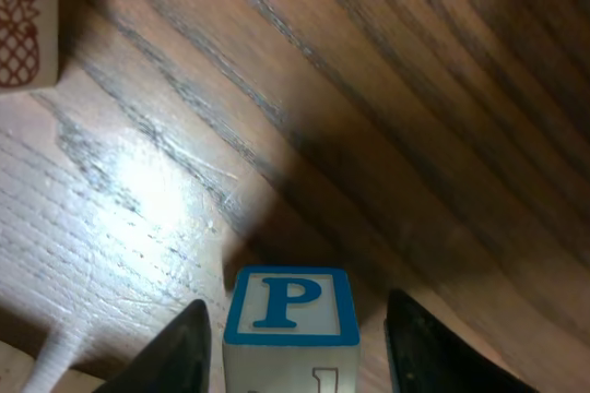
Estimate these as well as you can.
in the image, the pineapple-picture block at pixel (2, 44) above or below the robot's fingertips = Above.
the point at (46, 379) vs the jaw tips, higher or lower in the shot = Lower.
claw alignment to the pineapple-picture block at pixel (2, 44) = Left 54 mm, up 69 mm.
